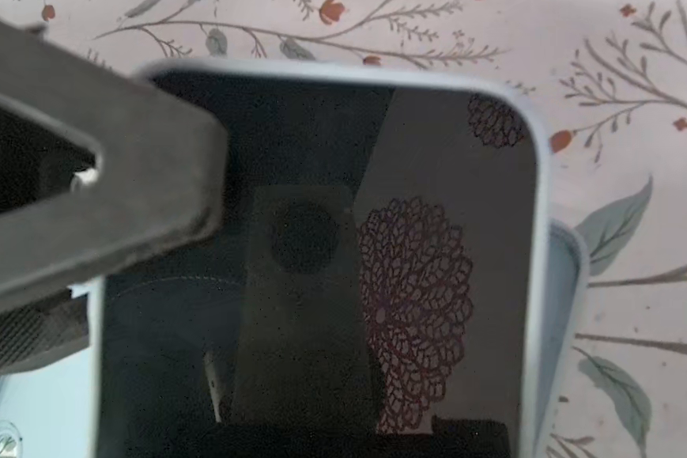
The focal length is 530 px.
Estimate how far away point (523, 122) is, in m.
0.085
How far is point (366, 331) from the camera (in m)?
0.086
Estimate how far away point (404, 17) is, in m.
0.206
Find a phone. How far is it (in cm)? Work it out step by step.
Pixel: (315, 374)
Edge pixels: (99, 397), (534, 424)
Span in the image = √((534 − 99)² + (424 − 397)²) = 436 px
Actual span ≈ 7.0 cm
Distance = focal length × actual span ÷ span in the image = 530 × 7.0 ÷ 436 = 8.5 cm
